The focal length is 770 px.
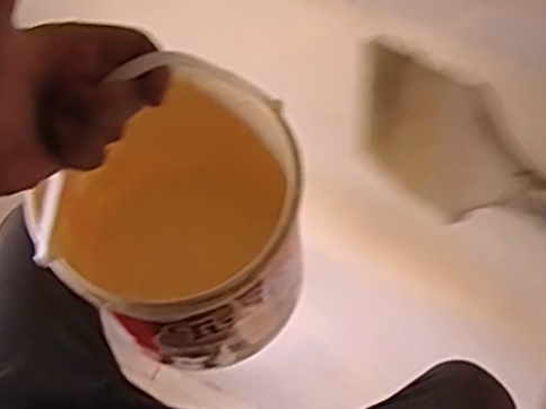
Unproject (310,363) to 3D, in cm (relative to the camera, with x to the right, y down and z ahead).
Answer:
(6.1, 26.0, 126.3)

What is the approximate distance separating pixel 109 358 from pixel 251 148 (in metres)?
0.219

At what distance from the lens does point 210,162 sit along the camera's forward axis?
0.638 meters

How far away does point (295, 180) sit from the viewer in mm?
501

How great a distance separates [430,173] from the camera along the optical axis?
0.384m

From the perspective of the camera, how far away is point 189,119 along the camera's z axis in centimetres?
61.6

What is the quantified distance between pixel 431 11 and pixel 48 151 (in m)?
0.344

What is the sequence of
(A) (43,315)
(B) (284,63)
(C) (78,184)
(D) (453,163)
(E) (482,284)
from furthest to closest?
1. (E) (482,284)
2. (B) (284,63)
3. (A) (43,315)
4. (C) (78,184)
5. (D) (453,163)

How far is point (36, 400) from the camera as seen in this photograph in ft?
2.061

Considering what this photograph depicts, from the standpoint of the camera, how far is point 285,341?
1.282 m

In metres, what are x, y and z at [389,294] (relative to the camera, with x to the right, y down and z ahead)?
(0.185, 0.143, 1.231)

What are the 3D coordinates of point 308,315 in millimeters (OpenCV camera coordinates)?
(58, 185, 1281)

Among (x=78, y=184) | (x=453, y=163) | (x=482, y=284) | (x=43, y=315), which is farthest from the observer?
(x=482, y=284)

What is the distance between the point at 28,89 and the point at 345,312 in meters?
0.948

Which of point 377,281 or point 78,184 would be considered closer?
point 78,184

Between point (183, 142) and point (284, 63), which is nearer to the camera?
point (183, 142)

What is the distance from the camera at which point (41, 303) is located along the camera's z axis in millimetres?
668

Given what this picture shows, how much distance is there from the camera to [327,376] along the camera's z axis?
124.6 centimetres

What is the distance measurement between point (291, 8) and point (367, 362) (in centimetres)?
70.3

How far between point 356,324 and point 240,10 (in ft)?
2.205

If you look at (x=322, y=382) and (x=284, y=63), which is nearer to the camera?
(x=284, y=63)

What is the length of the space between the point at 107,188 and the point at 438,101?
33.1 cm

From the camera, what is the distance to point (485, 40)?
60.8 cm
